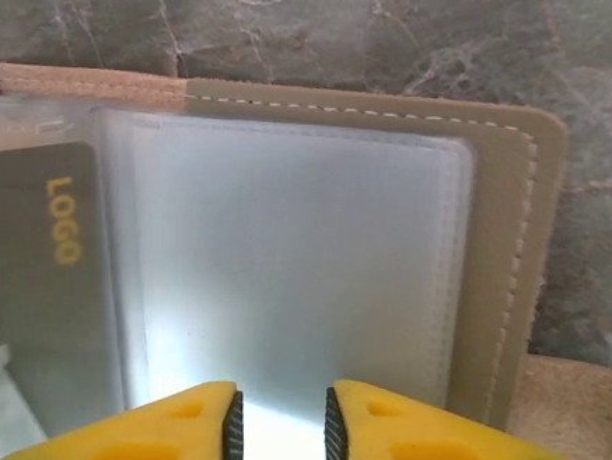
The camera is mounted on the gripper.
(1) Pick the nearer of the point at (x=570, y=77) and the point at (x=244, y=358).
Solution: the point at (x=570, y=77)
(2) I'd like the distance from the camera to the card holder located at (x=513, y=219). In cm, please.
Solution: about 8.3 centimetres
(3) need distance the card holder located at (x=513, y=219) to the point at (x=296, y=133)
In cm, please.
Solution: about 3.6 centimetres
